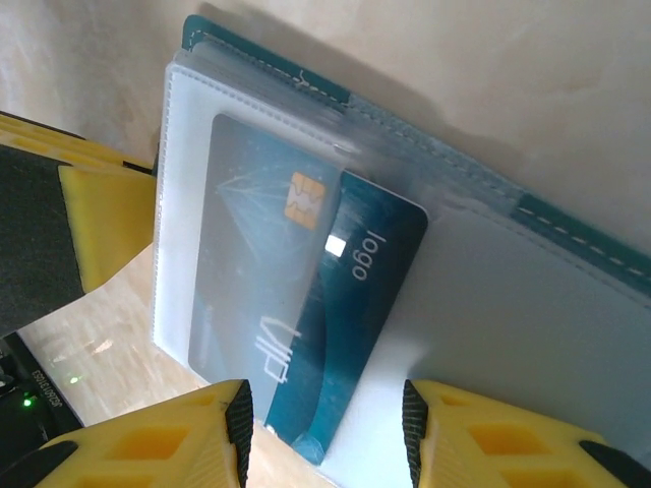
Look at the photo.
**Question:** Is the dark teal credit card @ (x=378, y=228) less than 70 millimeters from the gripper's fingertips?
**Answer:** yes

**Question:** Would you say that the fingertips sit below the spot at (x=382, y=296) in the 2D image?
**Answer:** yes

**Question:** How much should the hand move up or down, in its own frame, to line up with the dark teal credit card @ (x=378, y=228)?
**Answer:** up 41 millimeters

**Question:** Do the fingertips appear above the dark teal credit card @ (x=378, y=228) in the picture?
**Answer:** no

